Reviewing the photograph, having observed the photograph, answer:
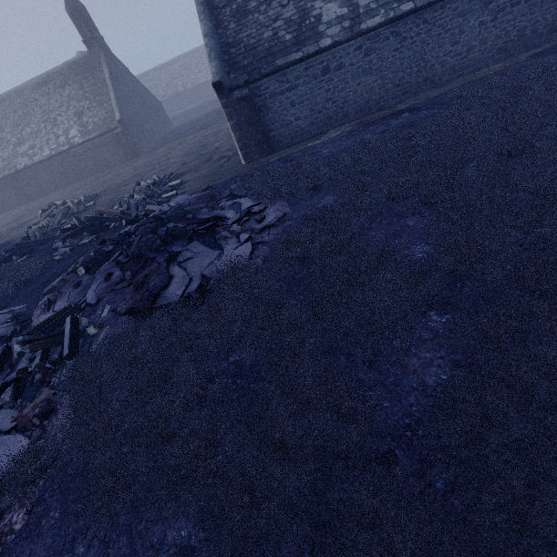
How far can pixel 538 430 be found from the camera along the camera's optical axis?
2.50m

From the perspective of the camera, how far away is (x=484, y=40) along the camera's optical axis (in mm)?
11239

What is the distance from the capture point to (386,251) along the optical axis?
16.5 feet

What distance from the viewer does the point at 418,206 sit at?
6147 mm

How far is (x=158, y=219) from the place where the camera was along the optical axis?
9.19 m

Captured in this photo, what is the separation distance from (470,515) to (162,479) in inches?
123

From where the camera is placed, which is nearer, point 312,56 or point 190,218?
point 190,218

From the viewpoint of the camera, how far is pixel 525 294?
3374mm

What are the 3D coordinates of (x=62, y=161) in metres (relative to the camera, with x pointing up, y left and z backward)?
(11.09, 20.57, -27.58)

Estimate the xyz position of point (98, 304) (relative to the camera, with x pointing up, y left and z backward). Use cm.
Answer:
(-65, 452, -733)

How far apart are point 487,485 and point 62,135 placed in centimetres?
3625

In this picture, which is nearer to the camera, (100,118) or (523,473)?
(523,473)

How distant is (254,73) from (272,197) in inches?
238

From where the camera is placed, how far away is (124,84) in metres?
29.0

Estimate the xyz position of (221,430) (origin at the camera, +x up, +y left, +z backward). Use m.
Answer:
(-1.80, 0.67, -3.47)

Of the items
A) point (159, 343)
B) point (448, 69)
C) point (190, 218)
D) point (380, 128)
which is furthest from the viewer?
point (448, 69)

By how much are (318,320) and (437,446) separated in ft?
6.87

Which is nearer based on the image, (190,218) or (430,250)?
(430,250)

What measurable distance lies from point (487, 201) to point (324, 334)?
368cm

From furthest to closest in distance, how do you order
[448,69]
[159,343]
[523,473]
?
[448,69], [159,343], [523,473]

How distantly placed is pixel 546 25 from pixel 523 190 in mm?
11718

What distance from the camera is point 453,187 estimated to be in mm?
5767

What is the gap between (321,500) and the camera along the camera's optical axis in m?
2.81
